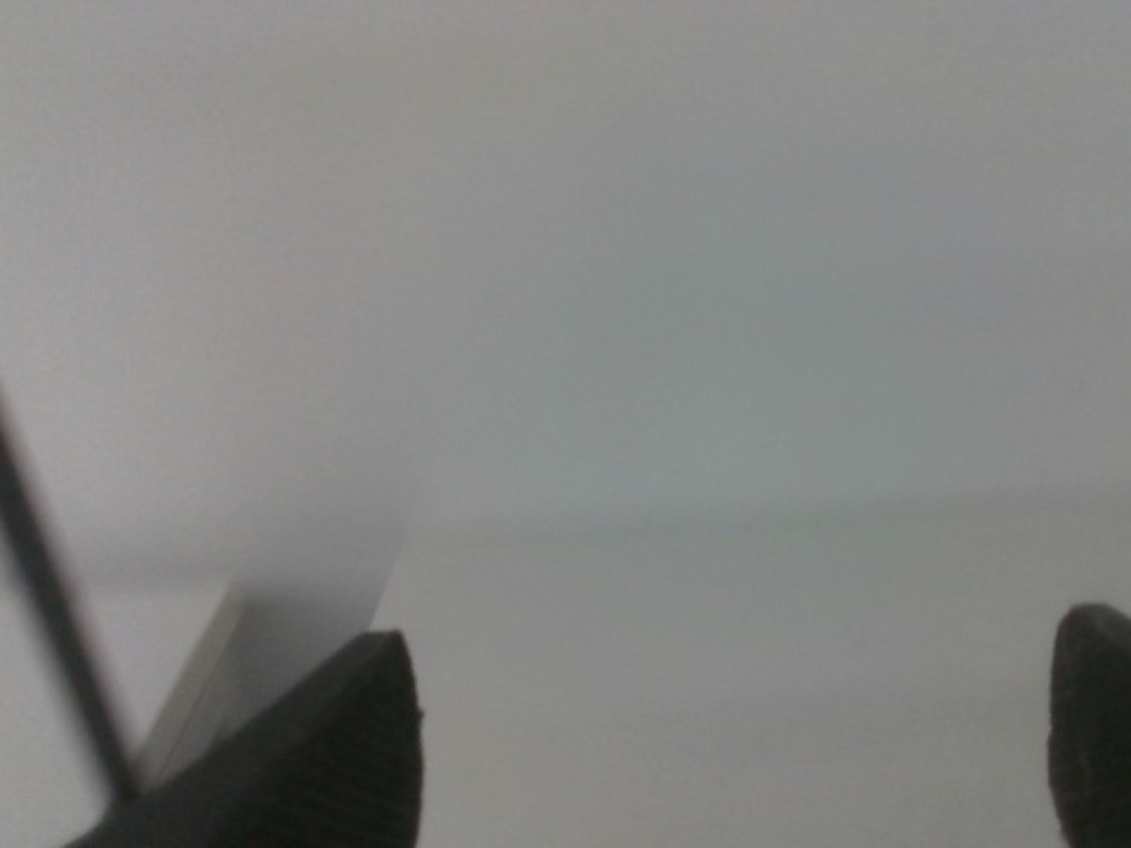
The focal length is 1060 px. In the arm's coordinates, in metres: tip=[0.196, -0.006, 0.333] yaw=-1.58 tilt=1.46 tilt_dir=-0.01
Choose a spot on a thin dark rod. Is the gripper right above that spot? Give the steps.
Thin dark rod: pixel (10, 502)
Where the gripper would land: below the image
Error right in the image ~ -0.244 m
Error up in the image ~ 0.218 m
Image right, in the arm's axes = (cos(yaw), sin(yaw)) = (cos(-1.58), sin(-1.58)) = (-0.009, -1.000)
Image up, in the arm's axes = (-sin(yaw), cos(yaw)) = (1.000, -0.009)
Move = error right * image right + error up * image up = -0.244 * (-0.009, -1.000) + 0.218 * (1.000, -0.009) = (0.220, 0.242) m
New position = tip + move = (0.196, -0.006) + (0.220, 0.242) = (0.416, 0.236) m
Length of the move = sqrt(0.220**2 + 0.242**2) = 0.327 m
Lined up (within 0.02 m)? 0.327 >= 0.02, so no
